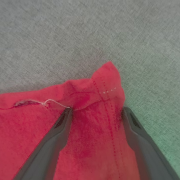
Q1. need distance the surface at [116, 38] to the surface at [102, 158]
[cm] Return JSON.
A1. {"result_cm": 10.7}

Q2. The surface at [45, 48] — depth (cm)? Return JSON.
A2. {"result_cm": 11.1}

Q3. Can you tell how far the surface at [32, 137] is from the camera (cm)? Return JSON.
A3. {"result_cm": 11.3}

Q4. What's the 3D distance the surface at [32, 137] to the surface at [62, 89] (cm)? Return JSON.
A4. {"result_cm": 5.3}

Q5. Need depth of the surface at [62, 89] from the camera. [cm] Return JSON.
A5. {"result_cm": 10.9}

